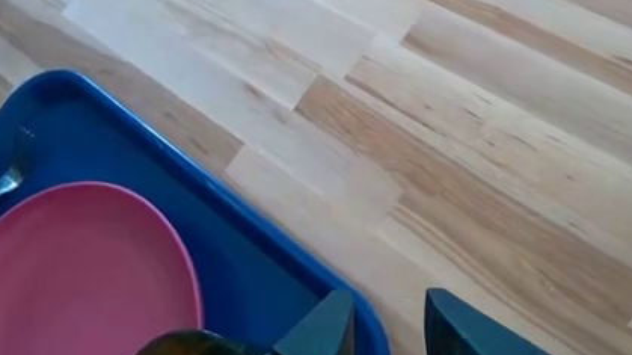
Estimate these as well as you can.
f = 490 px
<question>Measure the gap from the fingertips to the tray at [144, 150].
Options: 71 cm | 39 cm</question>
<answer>39 cm</answer>
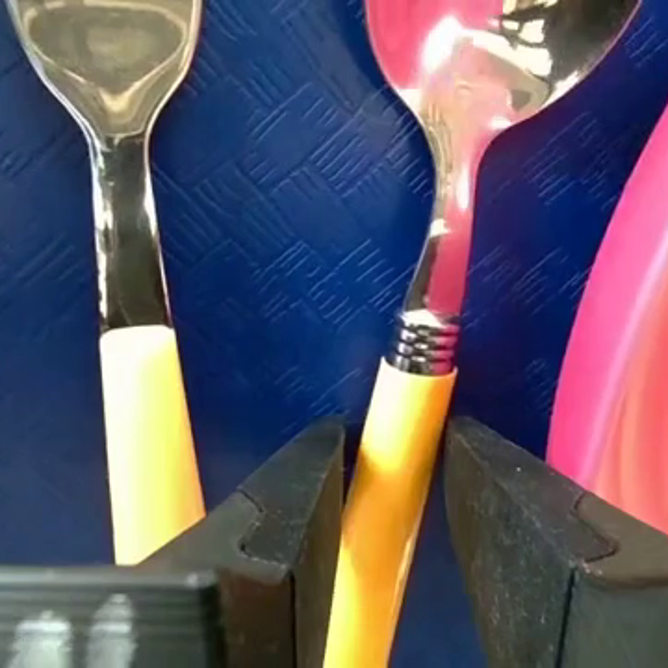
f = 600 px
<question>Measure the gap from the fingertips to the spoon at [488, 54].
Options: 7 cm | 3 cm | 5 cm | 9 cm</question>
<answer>7 cm</answer>
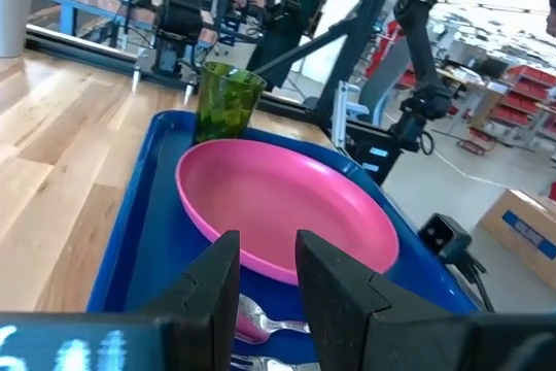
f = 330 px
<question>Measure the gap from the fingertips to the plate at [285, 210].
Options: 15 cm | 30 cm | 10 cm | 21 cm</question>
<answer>30 cm</answer>
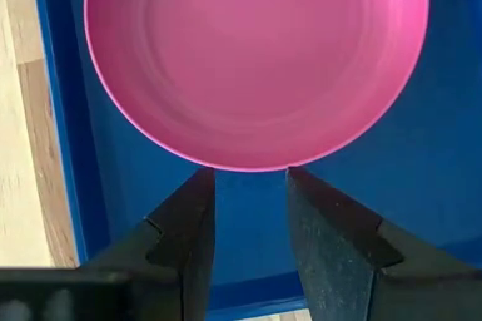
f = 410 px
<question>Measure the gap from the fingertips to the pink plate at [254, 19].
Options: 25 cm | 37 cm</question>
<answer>25 cm</answer>
